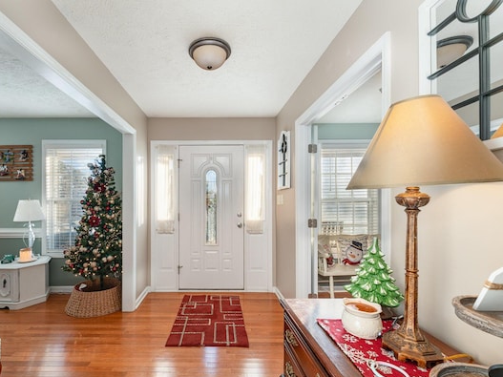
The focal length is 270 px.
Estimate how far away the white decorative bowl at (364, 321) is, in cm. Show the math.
Edges: (340, 319), (381, 319)
True size ≈ 15.4 cm
Apparent size = 381 - 340 = 41 px
Distance = focal length * true size / apparent size = 270 * 15.4 / 41 = 101.4 cm
